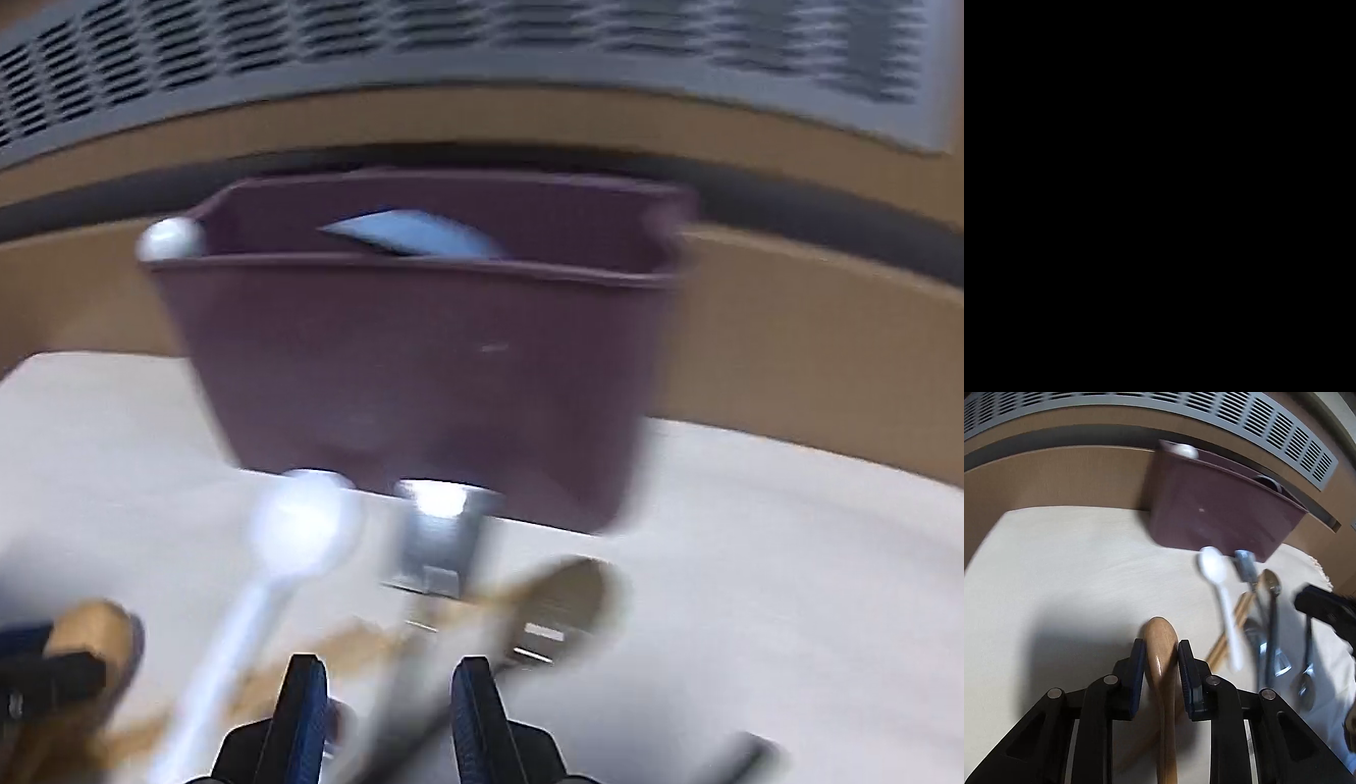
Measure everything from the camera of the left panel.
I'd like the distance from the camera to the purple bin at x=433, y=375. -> Close to 189 mm.
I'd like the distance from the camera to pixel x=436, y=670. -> Close to 179 mm.
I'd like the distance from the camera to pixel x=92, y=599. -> Close to 201 mm.
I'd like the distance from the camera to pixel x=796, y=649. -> Close to 177 mm.
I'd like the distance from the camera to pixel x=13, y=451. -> Close to 277 mm.
